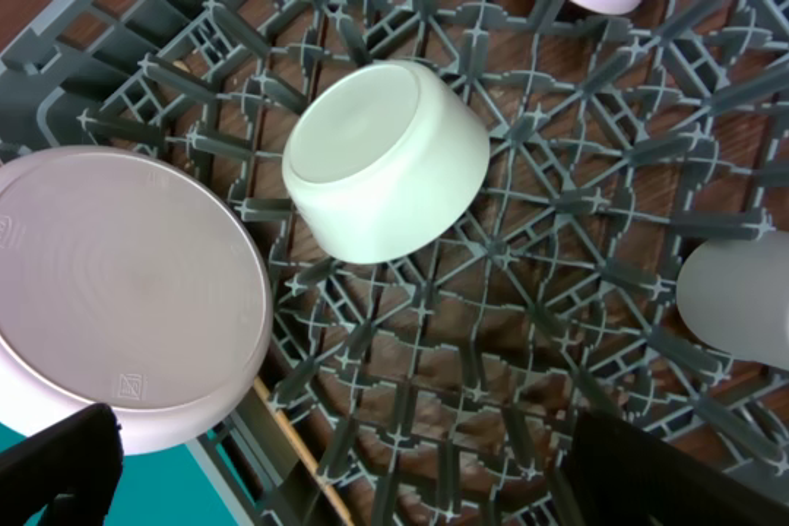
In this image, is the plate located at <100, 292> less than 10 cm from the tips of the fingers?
no
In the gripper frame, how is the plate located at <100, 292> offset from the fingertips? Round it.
12 cm left, 4 cm down, 14 cm forward
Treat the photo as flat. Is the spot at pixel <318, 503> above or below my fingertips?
below
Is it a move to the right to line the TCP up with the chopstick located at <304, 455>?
no
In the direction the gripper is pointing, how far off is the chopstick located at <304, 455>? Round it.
about 19 cm
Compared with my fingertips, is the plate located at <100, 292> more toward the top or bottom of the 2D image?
top
